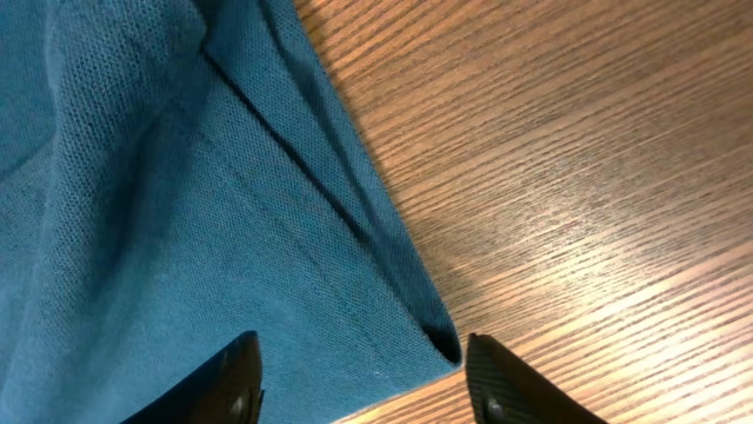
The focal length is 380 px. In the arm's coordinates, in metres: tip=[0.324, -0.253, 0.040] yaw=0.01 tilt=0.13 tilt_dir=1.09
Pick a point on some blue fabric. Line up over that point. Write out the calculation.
Blue fabric: at (202, 227)
Spot straight below the gripper: (365, 264)
Offset right in the image ~ -0.058 m
Offset up in the image ~ 0.015 m
Image right, in the arm's axes = (cos(yaw), sin(yaw)) = (cos(0.01), sin(0.01)) = (1.000, 0.010)
Image up, in the arm's axes = (-sin(yaw), cos(yaw)) = (-0.010, 1.000)
Move = offset right * image right + offset up * image up = -0.058 * (1.000, 0.010) + 0.015 * (-0.010, 1.000) = (-0.058, 0.014) m
Target = tip + move = (0.324, -0.253) + (-0.058, 0.014) = (0.266, -0.239) m
Length of the move = sqrt((-0.058)**2 + 0.014**2) = 0.060 m
Lined up before the move (within 0.02 m)? 0.060 >= 0.02, so no
